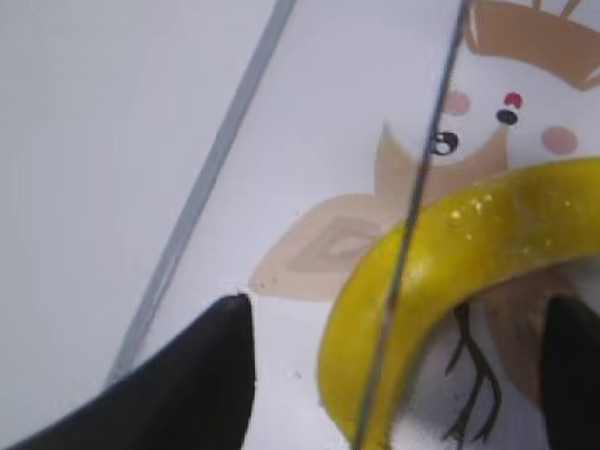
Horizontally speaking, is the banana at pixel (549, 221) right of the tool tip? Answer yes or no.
Yes.

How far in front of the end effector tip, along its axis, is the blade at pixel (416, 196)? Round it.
12 centimeters.

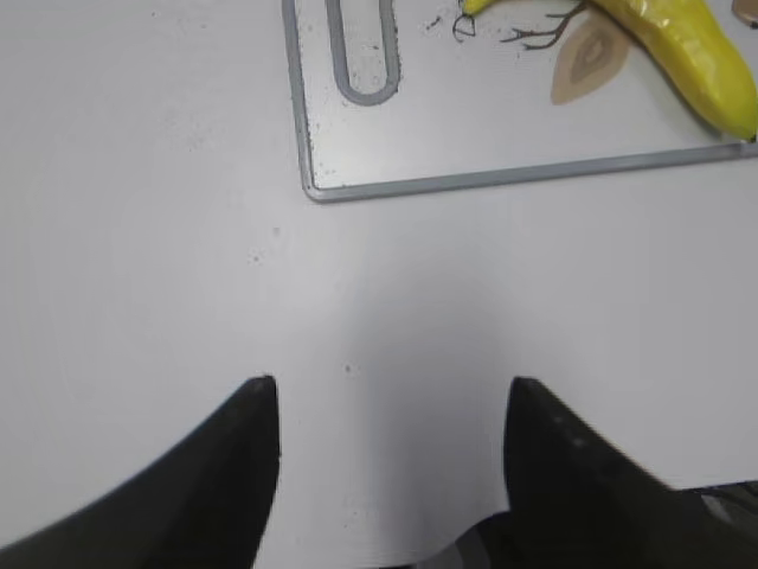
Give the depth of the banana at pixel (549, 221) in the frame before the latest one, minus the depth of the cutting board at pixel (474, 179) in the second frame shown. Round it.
-16 centimeters.

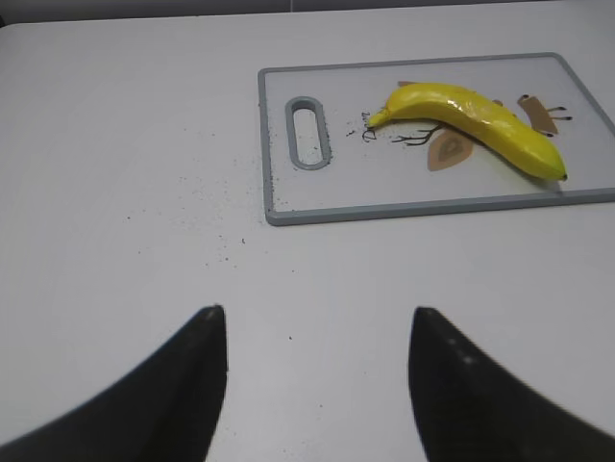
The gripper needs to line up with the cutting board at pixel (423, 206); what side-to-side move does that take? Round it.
Right 10 centimeters.

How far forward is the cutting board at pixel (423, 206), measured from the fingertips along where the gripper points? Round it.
29 centimeters.

